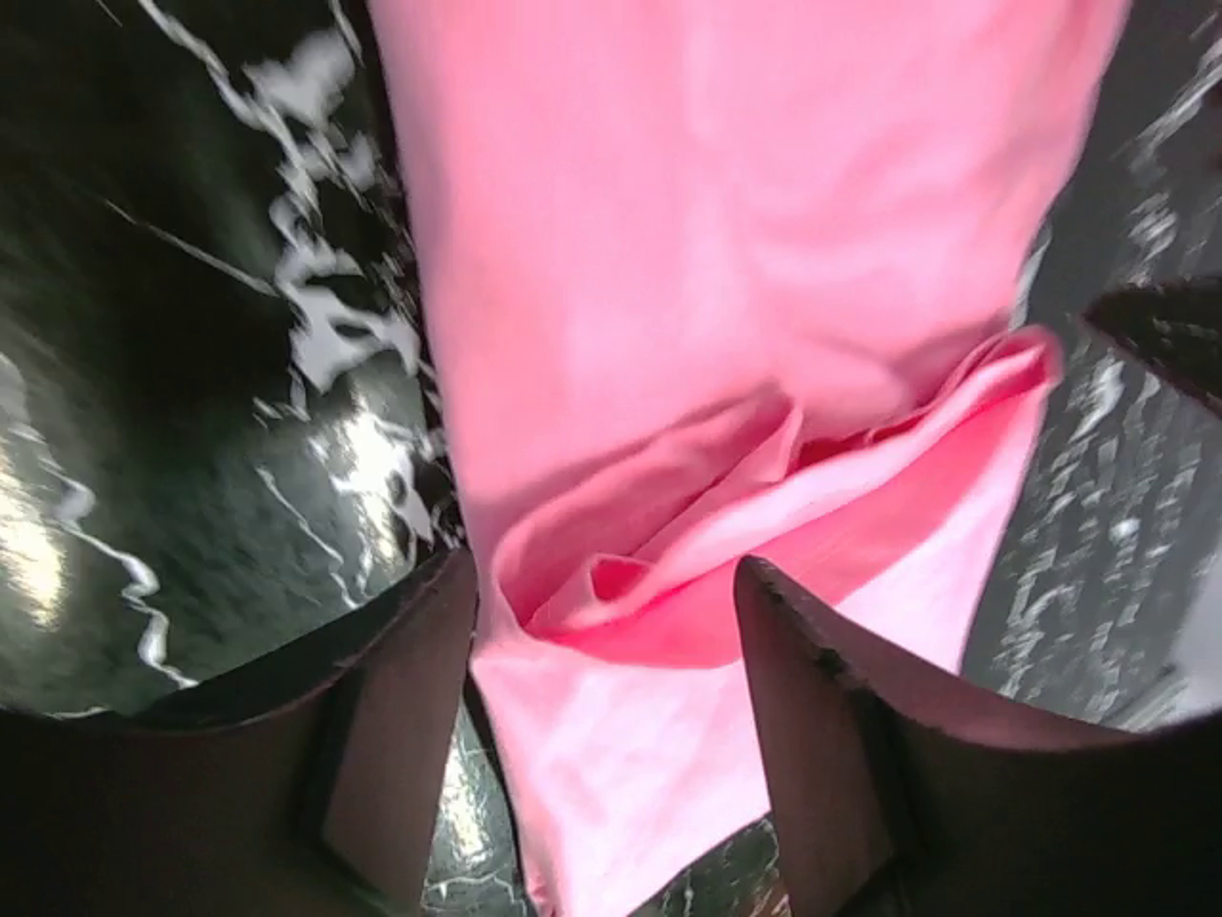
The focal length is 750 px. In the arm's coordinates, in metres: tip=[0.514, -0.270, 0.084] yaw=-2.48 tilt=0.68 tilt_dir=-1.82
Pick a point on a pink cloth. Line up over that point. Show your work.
Pink cloth: at (722, 230)
Spot straight below the gripper: (504, 471)
Error right in the image ≈ 0.063 m
Error up in the image ≈ 0.053 m
Image right, in the arm's axes = (cos(yaw), sin(yaw)) = (cos(-2.48), sin(-2.48)) = (-0.789, -0.614)
Image up, in the arm's axes = (-sin(yaw), cos(yaw)) = (0.614, -0.789)
Move = error right × image right + error up × image up = 0.063 × (-0.789, -0.614) + 0.053 × (0.614, -0.789) = (-0.017, -0.080) m
Goal = tip + move = (0.514, -0.270) + (-0.017, -0.080) = (0.497, -0.350) m
Length of the move = √((-0.017)² + (-0.080)²) = 0.082 m
Lined up before moving (within 0.02 m)? 0.082 ≥ 0.02, so no
